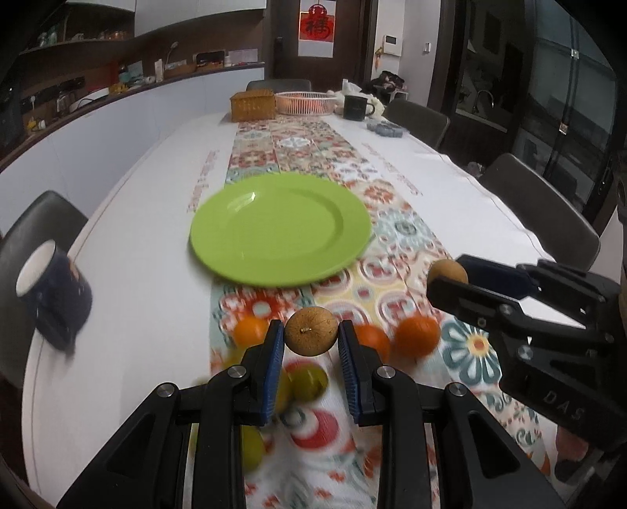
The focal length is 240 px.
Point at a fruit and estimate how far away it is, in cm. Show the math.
Position in the image: (311, 331)
Opposite edges: (285, 331), (337, 331)
Size in the image = 337 - 285 = 52 px
True size ~ 2.5 cm
Depth = focal length * true size / size in the image = 240 * 2.5 / 52 = 11.5 cm
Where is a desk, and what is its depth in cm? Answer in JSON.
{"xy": [156, 251], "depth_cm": 26.4}
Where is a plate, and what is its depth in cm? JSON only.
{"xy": [279, 231], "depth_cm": 28.8}
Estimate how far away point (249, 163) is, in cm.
44.1
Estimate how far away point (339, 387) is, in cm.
16.9
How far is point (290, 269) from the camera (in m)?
0.23
